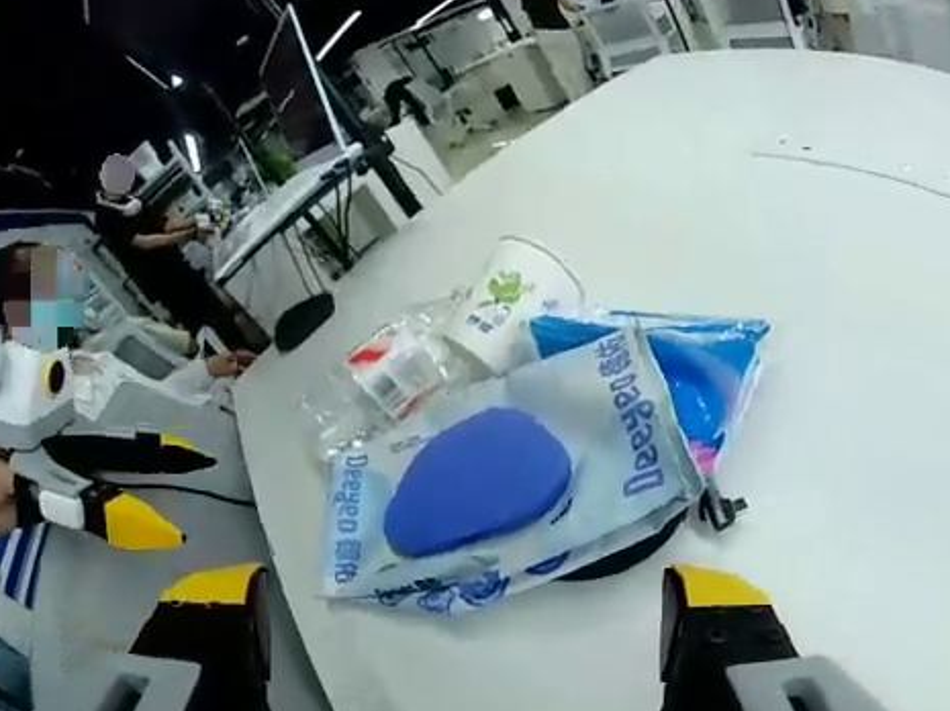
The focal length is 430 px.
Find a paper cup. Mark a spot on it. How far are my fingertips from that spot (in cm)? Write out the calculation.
Where the fingertips would meet: at (491, 554), depth ≈ 12.8 cm
Paper cup: at (526, 280), depth ≈ 25.8 cm
Ahead = object depth - fingertip depth = 25.8 - 12.8 = 13.0 cm
Right of the fingertips ≈ 3.2 cm
Down from the fingertips ≈ -11.5 cm
Straight-line distance = √(ahead² + right² + down²) = √(13.0² + 3.2² + (-11.5)²) = 17.6 cm
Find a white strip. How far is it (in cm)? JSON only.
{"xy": [417, 29], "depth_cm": 390.0}
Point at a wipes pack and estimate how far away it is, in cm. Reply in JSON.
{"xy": [526, 503], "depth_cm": 17.8}
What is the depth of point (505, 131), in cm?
369.3
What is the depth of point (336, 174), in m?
0.518
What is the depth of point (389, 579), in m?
0.207
